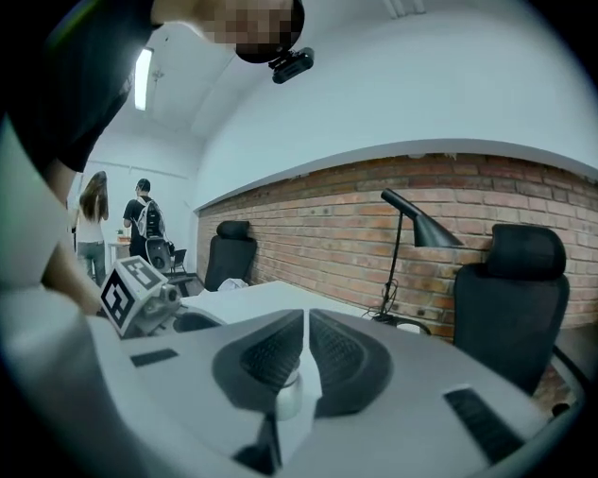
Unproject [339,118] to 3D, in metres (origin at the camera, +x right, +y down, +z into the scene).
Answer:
(0.196, -0.588, 0.556)

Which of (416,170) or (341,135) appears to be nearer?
(416,170)

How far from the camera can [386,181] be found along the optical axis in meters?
0.549

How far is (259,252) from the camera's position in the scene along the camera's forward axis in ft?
3.695

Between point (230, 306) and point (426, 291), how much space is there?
0.793 metres

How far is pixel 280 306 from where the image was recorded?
1.911 ft

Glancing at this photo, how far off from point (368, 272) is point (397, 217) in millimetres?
268

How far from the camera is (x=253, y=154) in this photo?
1042mm

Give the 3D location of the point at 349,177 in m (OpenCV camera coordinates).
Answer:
(0.254, -0.315, 0.667)

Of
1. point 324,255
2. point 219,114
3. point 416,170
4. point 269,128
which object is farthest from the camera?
point 219,114

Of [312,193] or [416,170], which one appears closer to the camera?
[416,170]

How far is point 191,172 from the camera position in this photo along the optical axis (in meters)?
2.640

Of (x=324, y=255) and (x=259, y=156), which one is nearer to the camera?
(x=324, y=255)

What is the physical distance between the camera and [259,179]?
3.153ft

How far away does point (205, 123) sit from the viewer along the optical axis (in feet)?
7.282

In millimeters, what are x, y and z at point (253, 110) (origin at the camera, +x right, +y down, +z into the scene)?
(-492, -1380, 1178)

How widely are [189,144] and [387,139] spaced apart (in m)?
3.987

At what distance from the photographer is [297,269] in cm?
85.7

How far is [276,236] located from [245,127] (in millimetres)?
1279

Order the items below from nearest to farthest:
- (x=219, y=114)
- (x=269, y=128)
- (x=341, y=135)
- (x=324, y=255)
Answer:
(x=341, y=135)
(x=324, y=255)
(x=269, y=128)
(x=219, y=114)

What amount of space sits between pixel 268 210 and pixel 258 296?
0.648 meters

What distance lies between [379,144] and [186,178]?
3683 millimetres

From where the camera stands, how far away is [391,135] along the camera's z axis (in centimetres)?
41.2
